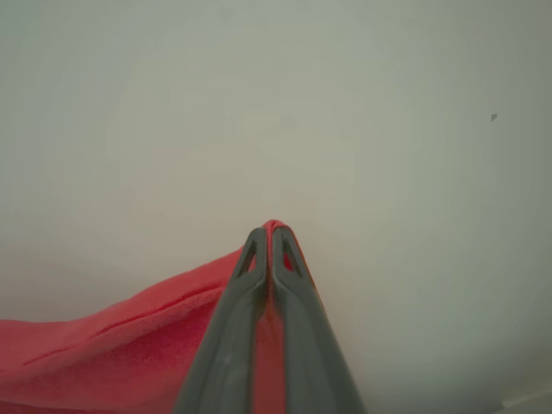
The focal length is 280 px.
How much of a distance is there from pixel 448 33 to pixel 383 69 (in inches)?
2.11

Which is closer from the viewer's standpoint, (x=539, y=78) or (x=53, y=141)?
(x=539, y=78)

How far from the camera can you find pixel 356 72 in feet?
0.778

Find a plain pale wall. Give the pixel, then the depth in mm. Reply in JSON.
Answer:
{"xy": [315, 115], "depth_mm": 251}

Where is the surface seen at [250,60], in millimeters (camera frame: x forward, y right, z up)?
(243, -21, 122)

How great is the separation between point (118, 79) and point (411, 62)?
0.251 m

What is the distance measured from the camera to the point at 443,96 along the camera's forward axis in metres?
0.236

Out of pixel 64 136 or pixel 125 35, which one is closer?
pixel 125 35

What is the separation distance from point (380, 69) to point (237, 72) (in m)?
0.119

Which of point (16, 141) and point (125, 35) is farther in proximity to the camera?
point (16, 141)

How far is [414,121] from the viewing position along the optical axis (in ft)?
0.801

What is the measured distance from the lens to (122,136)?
0.893 ft

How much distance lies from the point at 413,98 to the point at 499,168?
0.104 meters

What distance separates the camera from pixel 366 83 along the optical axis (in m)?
0.239

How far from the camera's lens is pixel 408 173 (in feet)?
0.847

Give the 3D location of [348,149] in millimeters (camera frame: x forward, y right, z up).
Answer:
(257, 66, 52)

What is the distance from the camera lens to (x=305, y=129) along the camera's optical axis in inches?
10.07

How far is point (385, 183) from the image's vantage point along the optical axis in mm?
263

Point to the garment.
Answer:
(84, 357)
